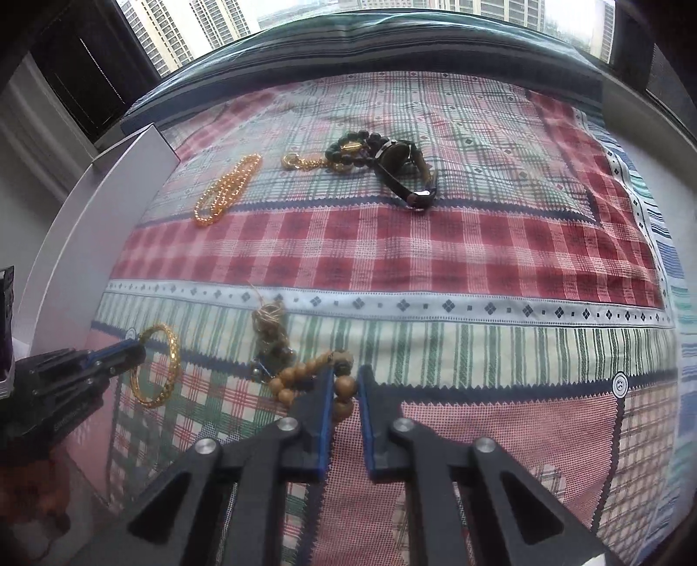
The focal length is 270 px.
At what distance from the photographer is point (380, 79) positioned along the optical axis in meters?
0.323

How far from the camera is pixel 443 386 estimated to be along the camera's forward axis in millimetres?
160

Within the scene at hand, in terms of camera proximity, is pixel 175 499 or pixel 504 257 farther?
pixel 504 257

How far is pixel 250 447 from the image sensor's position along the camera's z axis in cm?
6.6

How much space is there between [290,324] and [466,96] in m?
0.414

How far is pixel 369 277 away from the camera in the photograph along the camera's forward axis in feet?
0.664

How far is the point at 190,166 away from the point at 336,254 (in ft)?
1.075

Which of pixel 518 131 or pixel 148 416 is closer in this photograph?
pixel 148 416

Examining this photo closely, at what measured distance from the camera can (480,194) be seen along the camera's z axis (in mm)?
211

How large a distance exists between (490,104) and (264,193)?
1.164ft

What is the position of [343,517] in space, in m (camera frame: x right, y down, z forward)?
(0.000, 0.146, 0.137)

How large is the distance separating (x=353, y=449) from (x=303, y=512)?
2.46 inches

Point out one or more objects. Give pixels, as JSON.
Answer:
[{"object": "wooden bracelet", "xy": [301, 375]}]

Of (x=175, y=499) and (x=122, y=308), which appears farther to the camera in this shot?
(x=122, y=308)

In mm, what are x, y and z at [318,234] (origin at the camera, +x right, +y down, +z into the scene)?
(-22, -58, 229)

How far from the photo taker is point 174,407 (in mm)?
191

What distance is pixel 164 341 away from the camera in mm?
219

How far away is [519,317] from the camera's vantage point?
16.6 centimetres
